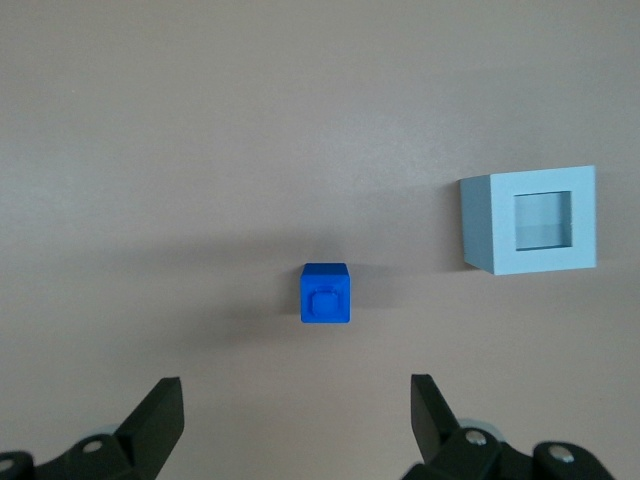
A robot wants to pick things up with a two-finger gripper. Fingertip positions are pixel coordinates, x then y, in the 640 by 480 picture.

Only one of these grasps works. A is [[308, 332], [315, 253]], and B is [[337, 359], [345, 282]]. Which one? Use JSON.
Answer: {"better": "A", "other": "finger_hits_object"}

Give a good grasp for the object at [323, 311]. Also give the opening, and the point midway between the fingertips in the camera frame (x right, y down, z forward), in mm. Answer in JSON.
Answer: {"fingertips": [[291, 294], [359, 294]], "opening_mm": 66, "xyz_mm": [1, 52, 375]}

